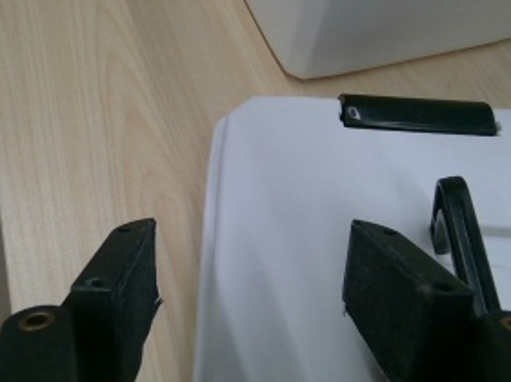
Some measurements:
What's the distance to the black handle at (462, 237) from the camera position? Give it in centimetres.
9.1 cm
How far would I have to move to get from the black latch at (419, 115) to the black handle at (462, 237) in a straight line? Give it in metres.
0.098 m
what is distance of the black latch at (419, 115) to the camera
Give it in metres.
0.170 m
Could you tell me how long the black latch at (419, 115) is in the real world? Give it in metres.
0.067 m
